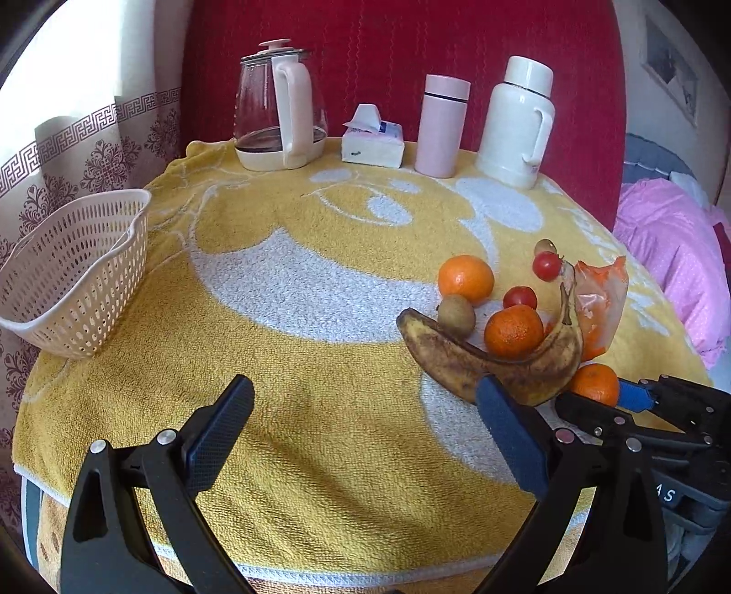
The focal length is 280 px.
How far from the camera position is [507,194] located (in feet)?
1.186

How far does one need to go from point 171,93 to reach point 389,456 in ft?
3.375

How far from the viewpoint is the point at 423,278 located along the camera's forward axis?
22.0 cm

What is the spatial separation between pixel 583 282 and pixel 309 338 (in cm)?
18.3

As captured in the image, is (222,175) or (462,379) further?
(222,175)

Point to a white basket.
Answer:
[78,274]

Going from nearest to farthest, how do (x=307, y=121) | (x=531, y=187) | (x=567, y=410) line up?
(x=567, y=410) → (x=307, y=121) → (x=531, y=187)

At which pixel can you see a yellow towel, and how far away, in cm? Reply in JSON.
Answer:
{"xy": [320, 389], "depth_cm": 14.9}

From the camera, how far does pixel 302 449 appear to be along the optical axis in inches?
4.78

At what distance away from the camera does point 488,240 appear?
0.270 m

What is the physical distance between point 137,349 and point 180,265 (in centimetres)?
8.9

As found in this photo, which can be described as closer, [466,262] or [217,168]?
[466,262]

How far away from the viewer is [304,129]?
0.982 feet

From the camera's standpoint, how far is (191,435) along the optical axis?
2.63 inches

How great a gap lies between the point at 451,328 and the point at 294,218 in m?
0.187

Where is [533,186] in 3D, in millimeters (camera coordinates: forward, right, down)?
(428, 323, -213)

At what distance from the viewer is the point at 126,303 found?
0.166m

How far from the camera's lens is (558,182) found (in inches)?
30.90

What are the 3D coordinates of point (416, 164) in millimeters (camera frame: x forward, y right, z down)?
(394, 84, -207)
